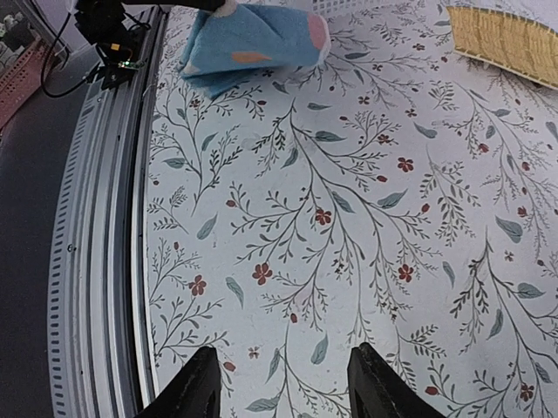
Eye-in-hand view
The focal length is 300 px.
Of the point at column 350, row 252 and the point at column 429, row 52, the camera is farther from the point at column 429, row 52.
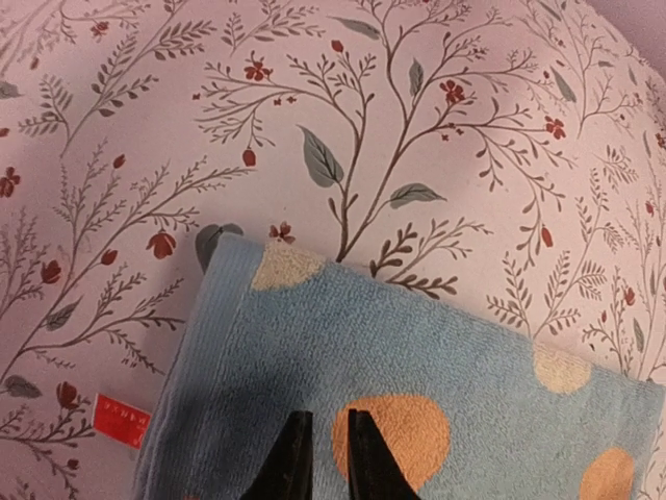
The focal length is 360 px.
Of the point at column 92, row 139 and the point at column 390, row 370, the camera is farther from the point at column 92, row 139.
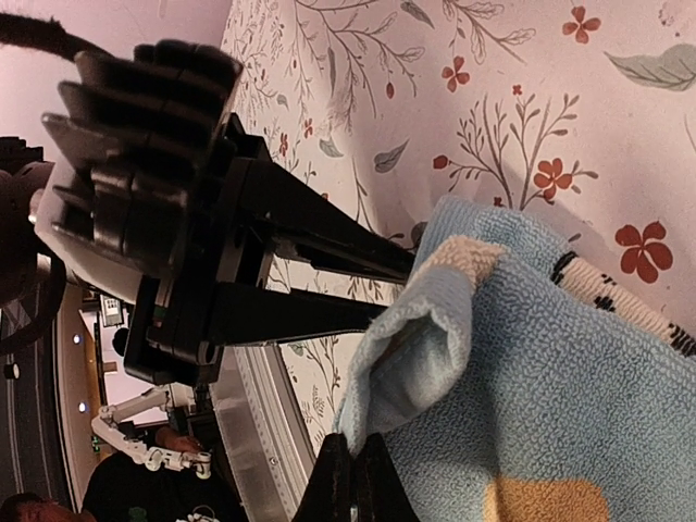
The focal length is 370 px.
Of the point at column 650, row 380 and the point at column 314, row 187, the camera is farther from the point at column 314, row 187.
